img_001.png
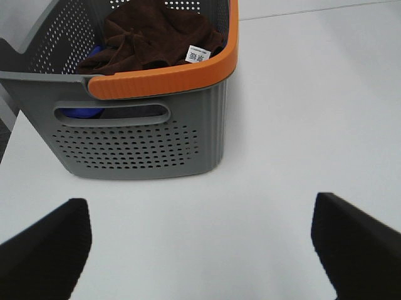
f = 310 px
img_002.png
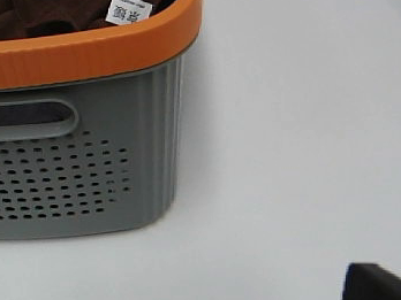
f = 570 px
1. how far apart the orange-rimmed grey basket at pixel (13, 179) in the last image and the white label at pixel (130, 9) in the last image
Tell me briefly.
Estimated: 19.3 cm.
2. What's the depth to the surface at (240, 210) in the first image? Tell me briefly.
That's 39.8 cm.
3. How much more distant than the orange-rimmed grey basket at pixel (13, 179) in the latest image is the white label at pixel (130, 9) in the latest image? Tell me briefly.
Just about 11.8 cm.
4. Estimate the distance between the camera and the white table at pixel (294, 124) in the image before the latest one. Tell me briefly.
Somewhere near 49.0 cm.
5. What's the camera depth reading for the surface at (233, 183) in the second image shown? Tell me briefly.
The depth is 46.9 cm.
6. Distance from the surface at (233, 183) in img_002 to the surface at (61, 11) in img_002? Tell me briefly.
Roughly 19.6 cm in a straight line.
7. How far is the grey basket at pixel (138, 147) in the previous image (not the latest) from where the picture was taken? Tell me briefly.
Somewhere near 37.1 cm.
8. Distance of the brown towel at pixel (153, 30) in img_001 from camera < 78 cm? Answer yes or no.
Yes.
